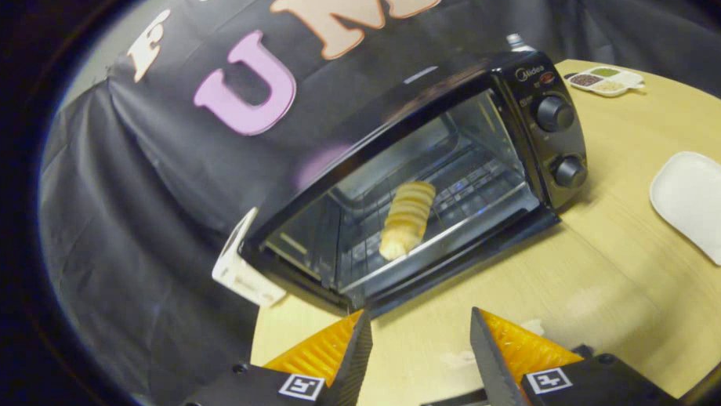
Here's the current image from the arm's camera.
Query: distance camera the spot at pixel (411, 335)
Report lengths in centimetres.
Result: 24.3 cm
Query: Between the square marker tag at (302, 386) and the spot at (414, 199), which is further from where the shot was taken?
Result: the spot at (414, 199)
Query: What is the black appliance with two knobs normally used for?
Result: It is normally used for baking, toasting or heating food.
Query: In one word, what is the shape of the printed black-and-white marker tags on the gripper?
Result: Square
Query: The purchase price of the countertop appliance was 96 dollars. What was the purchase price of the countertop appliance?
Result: 96 dollars
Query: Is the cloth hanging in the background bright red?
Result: No, it is dark.
